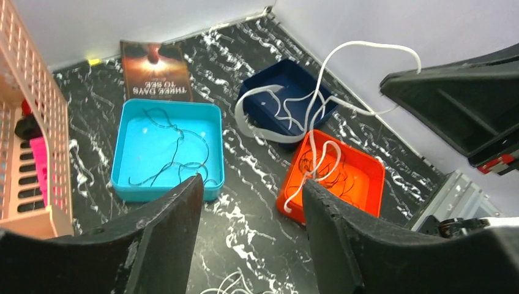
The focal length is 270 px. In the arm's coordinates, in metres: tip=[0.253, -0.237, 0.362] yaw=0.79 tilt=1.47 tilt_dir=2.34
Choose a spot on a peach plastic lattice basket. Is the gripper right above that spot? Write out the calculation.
Peach plastic lattice basket: pixel (42, 222)
Spot straight below the gripper: (198, 274)
Offset right in the picture ≈ -0.220 m
Offset up in the picture ≈ 0.045 m
Picture right, in the arm's axes = (cos(yaw), sin(yaw)) = (cos(0.79), sin(0.79)) = (0.704, 0.710)
Picture up, in the arm's axes = (-sin(yaw), cos(yaw)) = (-0.710, 0.704)
Move = offset right * picture right + offset up * picture up = -0.220 * (0.704, 0.710) + 0.045 * (-0.710, 0.704) = (-0.187, -0.125) m
New position = tip + move = (0.253, -0.237) + (-0.187, -0.125) = (0.066, -0.362) m
Distance to move = sqrt((-0.187)^2 + (-0.125)^2) = 0.225 m
Lined up (within 0.02 m)? 0.225 >= 0.02, so no
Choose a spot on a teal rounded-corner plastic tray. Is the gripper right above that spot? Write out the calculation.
Teal rounded-corner plastic tray: pixel (148, 145)
Spot straight below the gripper: (198, 274)
Offset right in the picture ≈ -0.126 m
Offset up in the picture ≈ 0.226 m
Picture right, in the arm's axes = (cos(yaw), sin(yaw)) = (cos(0.79), sin(0.79)) = (0.704, 0.710)
Picture up, in the arm's axes = (-sin(yaw), cos(yaw)) = (-0.710, 0.704)
Move = offset right * picture right + offset up * picture up = -0.126 * (0.704, 0.710) + 0.226 * (-0.710, 0.704) = (-0.249, 0.070) m
New position = tip + move = (0.253, -0.237) + (-0.249, 0.070) = (0.004, -0.167) m
Distance to move = sqrt((-0.249)^2 + 0.070^2) = 0.259 m
Lined up (within 0.02 m)? 0.259 >= 0.02, so no
